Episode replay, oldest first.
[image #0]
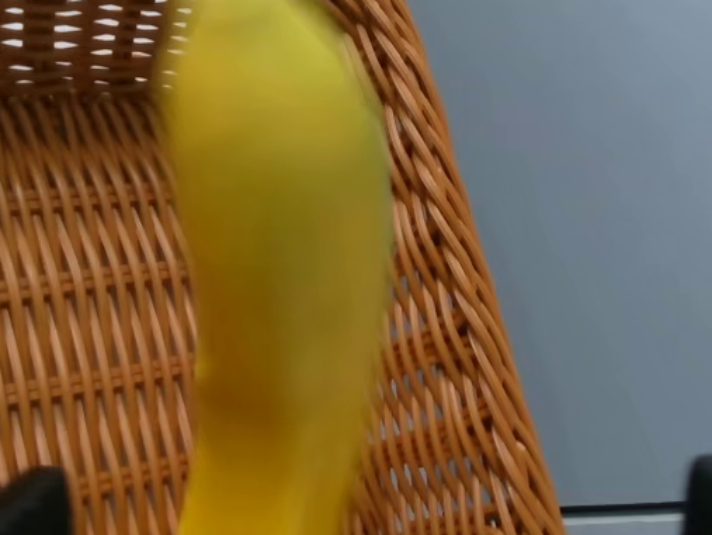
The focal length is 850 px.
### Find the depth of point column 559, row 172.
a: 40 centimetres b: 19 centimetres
a: 40 centimetres

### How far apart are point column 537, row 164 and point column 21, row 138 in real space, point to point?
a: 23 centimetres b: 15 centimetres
a: 23 centimetres

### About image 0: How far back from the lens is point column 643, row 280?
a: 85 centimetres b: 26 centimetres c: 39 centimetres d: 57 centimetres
c: 39 centimetres

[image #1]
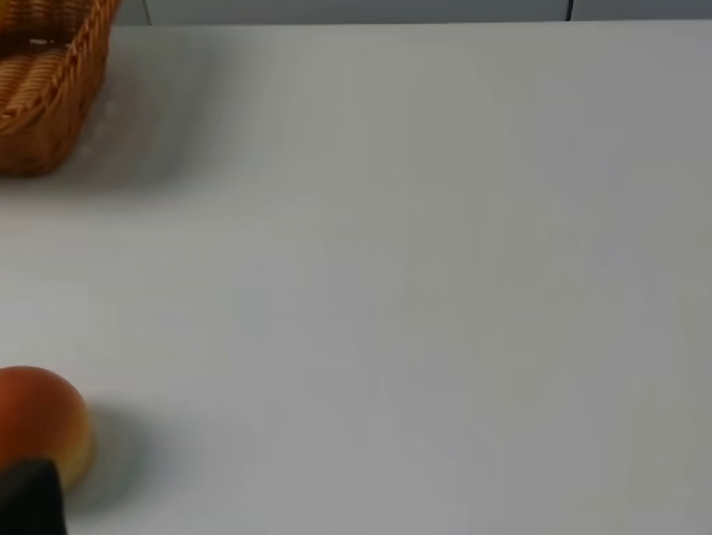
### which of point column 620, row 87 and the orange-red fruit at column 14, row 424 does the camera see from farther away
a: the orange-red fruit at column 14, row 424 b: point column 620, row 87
b: point column 620, row 87

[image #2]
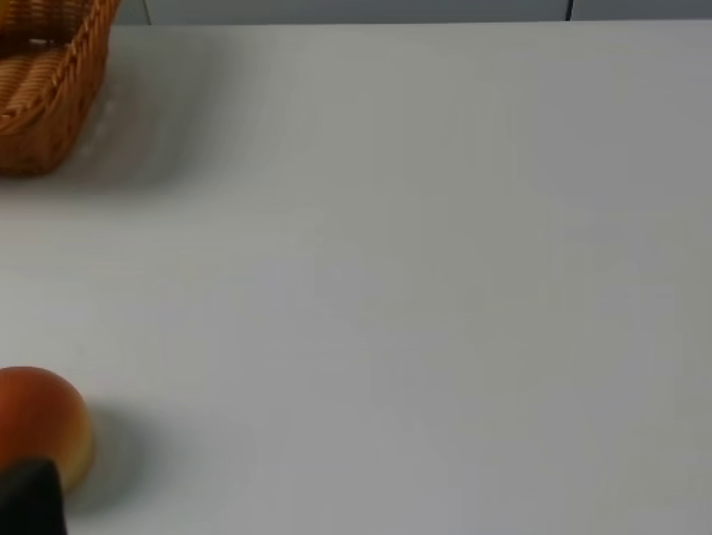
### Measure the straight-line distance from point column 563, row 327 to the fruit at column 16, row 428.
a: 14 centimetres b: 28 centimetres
b: 28 centimetres

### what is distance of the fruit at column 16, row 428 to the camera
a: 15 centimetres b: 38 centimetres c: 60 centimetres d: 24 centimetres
b: 38 centimetres

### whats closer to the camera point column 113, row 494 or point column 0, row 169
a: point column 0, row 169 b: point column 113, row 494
b: point column 113, row 494

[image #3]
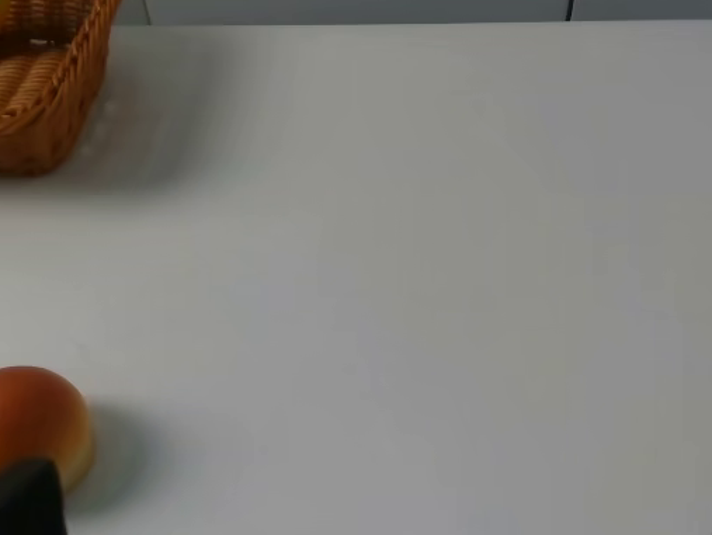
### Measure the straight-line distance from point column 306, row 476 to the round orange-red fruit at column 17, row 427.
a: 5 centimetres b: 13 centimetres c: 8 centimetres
b: 13 centimetres

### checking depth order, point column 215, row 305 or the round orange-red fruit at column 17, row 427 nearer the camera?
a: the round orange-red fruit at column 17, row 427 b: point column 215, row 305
a: the round orange-red fruit at column 17, row 427

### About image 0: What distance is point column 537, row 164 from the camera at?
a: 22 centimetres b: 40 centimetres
b: 40 centimetres

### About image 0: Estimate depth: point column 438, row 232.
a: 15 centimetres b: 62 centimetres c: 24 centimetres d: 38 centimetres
c: 24 centimetres

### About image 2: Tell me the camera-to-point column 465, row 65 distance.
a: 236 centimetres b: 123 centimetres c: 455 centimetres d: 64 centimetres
d: 64 centimetres

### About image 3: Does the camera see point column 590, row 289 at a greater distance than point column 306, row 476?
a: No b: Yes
b: Yes

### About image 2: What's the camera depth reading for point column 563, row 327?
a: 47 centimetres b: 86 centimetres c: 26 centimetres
a: 47 centimetres

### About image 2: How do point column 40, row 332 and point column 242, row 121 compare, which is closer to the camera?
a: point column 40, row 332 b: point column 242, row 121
a: point column 40, row 332

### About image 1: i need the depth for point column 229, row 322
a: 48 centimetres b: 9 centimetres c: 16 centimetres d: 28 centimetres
a: 48 centimetres

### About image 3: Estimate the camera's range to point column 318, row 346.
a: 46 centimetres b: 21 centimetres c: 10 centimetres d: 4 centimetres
a: 46 centimetres

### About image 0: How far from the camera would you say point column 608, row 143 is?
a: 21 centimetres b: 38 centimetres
b: 38 centimetres

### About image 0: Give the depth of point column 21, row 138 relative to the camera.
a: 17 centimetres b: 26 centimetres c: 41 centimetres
b: 26 centimetres

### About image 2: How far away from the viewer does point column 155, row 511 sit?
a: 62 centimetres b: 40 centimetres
b: 40 centimetres

